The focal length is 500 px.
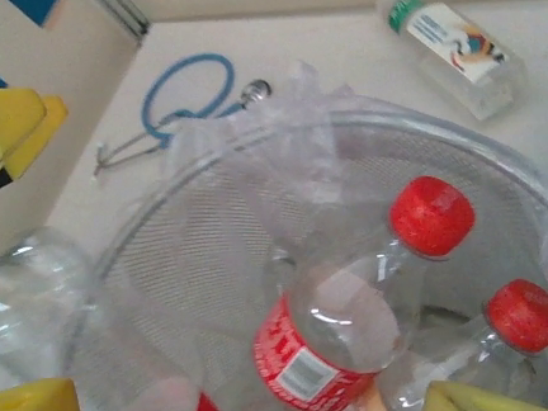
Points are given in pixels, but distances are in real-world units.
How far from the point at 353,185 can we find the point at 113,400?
16.4 cm

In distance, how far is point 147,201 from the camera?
0.28 m

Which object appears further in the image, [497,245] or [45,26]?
[45,26]

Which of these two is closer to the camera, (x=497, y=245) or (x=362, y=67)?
(x=497, y=245)

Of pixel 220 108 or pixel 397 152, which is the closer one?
pixel 397 152

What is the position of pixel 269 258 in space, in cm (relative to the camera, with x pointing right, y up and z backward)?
(-0.3, -3.4, -32.5)

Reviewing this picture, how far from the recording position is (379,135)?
0.783 ft

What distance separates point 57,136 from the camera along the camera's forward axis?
84.3cm

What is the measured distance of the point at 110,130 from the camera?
80.4 cm

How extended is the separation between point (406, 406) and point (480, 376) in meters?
0.04

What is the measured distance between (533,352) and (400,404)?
6.9cm

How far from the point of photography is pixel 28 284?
208 mm

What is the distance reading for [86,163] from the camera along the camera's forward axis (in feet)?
2.60

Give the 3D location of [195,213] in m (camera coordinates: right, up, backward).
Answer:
(-0.046, -0.005, -0.289)

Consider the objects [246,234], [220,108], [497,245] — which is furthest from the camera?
[220,108]

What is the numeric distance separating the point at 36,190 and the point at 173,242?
0.64m

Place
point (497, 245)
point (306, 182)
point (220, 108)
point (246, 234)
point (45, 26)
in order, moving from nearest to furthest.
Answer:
point (497, 245)
point (306, 182)
point (246, 234)
point (220, 108)
point (45, 26)

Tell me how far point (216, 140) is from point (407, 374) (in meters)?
0.16

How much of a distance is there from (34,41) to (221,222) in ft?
2.16

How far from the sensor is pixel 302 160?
0.848 ft

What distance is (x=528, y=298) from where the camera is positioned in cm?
21.5

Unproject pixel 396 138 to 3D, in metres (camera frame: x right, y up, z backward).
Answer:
(0.056, 0.031, -0.235)

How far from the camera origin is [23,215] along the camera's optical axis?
0.81 meters
